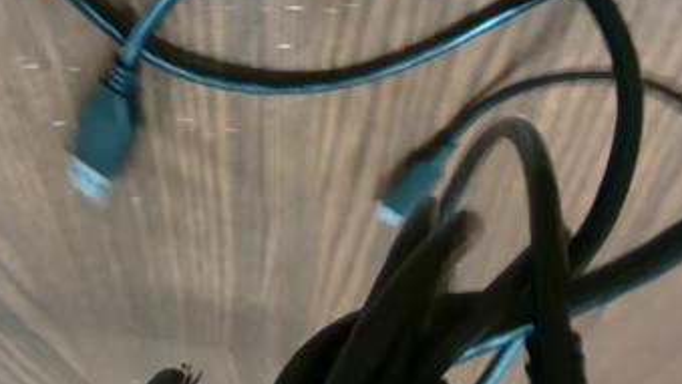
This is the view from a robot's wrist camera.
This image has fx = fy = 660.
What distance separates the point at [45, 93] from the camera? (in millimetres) 175 mm.
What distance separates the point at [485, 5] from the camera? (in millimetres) 180 mm.
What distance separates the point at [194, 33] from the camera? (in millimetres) 169 mm.
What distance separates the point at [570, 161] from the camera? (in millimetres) 246 mm.
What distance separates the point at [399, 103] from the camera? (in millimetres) 204 mm.
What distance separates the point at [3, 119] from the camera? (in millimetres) 179 mm.
